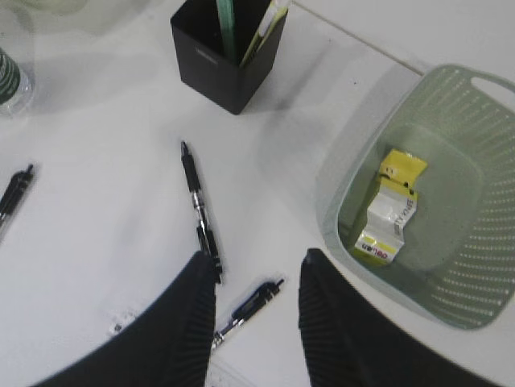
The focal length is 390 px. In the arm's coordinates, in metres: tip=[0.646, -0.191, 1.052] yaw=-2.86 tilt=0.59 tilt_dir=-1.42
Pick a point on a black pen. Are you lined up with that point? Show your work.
Black pen: pixel (206, 238)
Going straight down, the gripper lands at: (227, 246)
Error right in the image ≈ -0.021 m
Error up in the image ≈ 0.008 m
Image right, in the arm's axes = (cos(yaw), sin(yaw)) = (cos(-2.86), sin(-2.86)) = (-0.961, -0.278)
Image up, in the arm's axes = (-sin(yaw), cos(yaw)) = (0.278, -0.961)
Move = error right · image right + error up · image up = -0.021 · (-0.961, -0.278) + 0.008 · (0.278, -0.961) = (0.022, -0.002) m
New position = tip + move = (0.646, -0.191) + (0.022, -0.002) = (0.668, -0.193) m
Distance to move = √(0.022² + (-0.002)²) = 0.022 m
Lined up (within 0.02 m)? 0.022 ≥ 0.02, so no
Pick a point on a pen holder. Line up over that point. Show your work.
Pen holder: pixel (206, 70)
Going straight down, the gripper lands at: (227, 246)
Error right in the image ≈ -0.021 m
Error up in the image ≈ 0.158 m
Image right, in the arm's axes = (cos(yaw), sin(yaw)) = (cos(-2.86), sin(-2.86)) = (-0.961, -0.278)
Image up, in the arm's axes = (-sin(yaw), cos(yaw)) = (0.278, -0.961)
Move = error right · image right + error up · image up = -0.021 · (-0.961, -0.278) + 0.158 · (0.278, -0.961) = (0.064, -0.146) m
New position = tip + move = (0.646, -0.191) + (0.064, -0.146) = (0.710, -0.337) m
Distance to move = √(0.064² + (-0.146)²) = 0.159 m
Lined up before moving (within 0.02 m)? 0.159 ≥ 0.02, so no
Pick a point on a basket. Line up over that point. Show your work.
Basket: pixel (451, 273)
Going straight down, the gripper lands at: (227, 246)
Error right in the image ≈ 0.214 m
Error up in the image ≈ -0.028 m
Image right, in the arm's axes = (cos(yaw), sin(yaw)) = (cos(-2.86), sin(-2.86)) = (-0.961, -0.278)
Image up, in the arm's axes = (-sin(yaw), cos(yaw)) = (0.278, -0.961)
Move = error right · image right + error up · image up = 0.214 · (-0.961, -0.278) + (-0.028) · (0.278, -0.961) = (-0.213, -0.033) m
New position = tip + move = (0.646, -0.191) + (-0.213, -0.033) = (0.433, -0.224) m
Distance to move = √((-0.213)² + (-0.033)²) = 0.216 m
Lined up before moving (within 0.02 m)? 0.216 ≥ 0.02, so no
